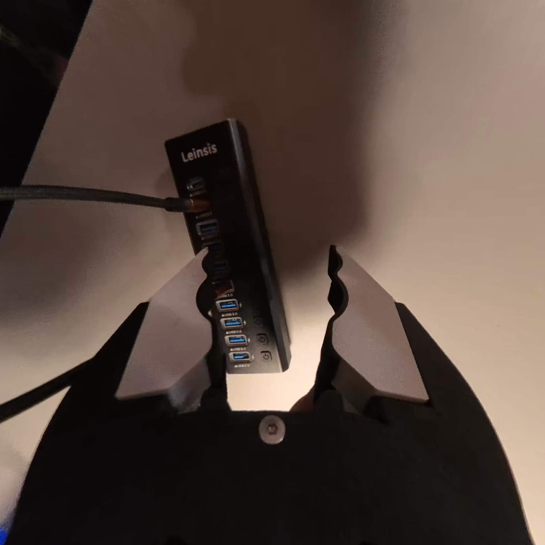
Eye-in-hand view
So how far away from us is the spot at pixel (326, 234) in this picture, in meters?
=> 0.161 m, roughly.
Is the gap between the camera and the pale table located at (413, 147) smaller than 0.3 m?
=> Yep
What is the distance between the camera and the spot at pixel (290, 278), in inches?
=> Approximately 6.8 in.
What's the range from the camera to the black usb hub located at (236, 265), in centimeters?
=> Approximately 15.4 cm.
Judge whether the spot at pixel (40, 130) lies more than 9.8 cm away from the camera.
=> Yep
